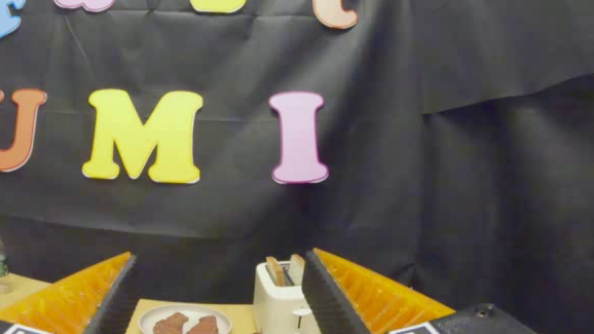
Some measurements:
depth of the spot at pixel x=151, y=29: 89 cm
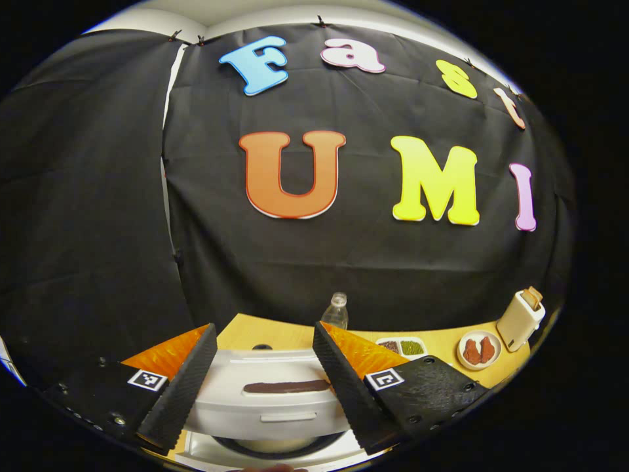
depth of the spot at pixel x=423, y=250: 59 cm
